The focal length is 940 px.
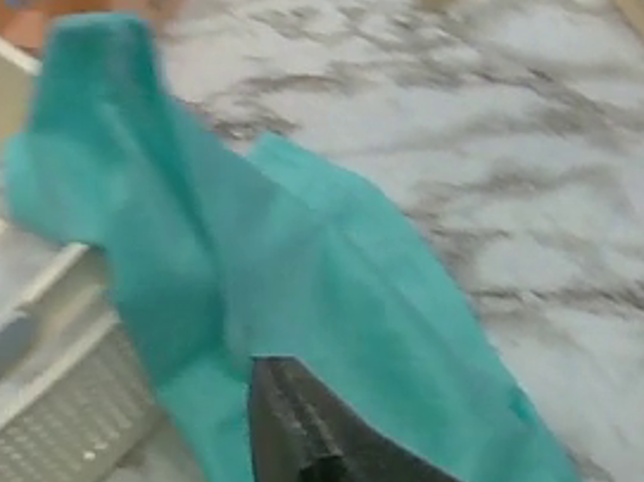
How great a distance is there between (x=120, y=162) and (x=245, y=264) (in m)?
0.089

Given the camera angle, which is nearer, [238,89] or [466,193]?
[466,193]

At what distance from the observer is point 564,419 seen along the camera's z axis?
578 mm

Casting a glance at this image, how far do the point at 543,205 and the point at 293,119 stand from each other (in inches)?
8.52

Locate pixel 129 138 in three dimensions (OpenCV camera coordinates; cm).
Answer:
(-9.7, -5.2, 46.6)

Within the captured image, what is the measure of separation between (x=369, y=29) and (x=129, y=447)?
41.8 centimetres

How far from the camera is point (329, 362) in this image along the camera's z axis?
0.538m

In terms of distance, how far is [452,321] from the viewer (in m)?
0.598

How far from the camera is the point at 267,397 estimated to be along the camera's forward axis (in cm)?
12.6

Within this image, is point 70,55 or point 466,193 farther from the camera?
point 466,193

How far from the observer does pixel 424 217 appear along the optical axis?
27.16 inches

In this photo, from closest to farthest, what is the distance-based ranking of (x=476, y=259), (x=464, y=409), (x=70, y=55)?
(x=70, y=55) → (x=464, y=409) → (x=476, y=259)

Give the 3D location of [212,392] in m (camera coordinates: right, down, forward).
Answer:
(-0.066, 0.091, 0.558)

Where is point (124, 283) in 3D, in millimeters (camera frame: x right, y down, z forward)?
(-104, 22, 482)

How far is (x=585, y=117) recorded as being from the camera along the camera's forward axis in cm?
71.2

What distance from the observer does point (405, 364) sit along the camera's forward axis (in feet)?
1.705

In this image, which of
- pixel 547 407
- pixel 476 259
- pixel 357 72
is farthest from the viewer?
pixel 357 72

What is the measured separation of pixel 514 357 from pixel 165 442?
23.2 cm

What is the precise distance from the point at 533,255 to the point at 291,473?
0.560 metres

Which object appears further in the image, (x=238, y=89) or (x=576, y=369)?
(x=238, y=89)

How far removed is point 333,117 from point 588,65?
192 mm

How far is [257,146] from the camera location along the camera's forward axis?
2.519 ft

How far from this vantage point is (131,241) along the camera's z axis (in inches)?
18.78
